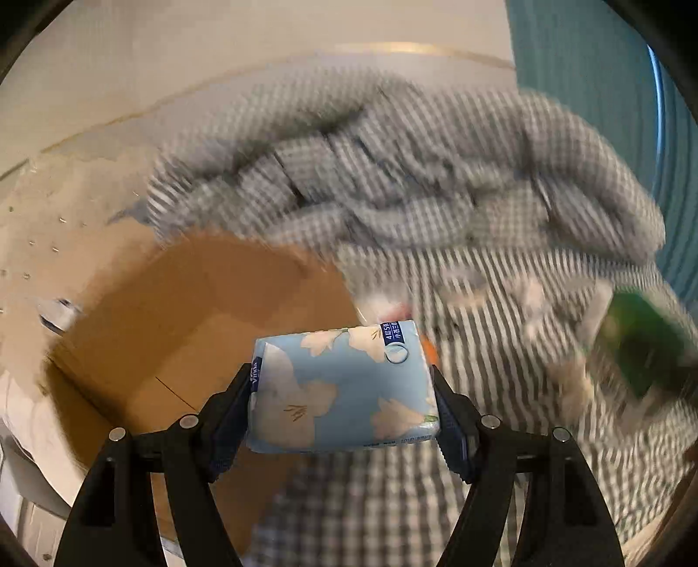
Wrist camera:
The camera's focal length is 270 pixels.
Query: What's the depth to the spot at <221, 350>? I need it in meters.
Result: 0.356 m
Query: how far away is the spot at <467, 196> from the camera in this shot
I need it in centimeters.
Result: 45.5 cm
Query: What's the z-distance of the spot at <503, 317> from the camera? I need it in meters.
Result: 0.358 m
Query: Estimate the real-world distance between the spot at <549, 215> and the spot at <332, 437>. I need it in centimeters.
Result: 57.0 cm
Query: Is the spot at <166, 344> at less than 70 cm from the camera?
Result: yes
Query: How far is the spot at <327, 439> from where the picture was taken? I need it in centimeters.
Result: 8.2 cm
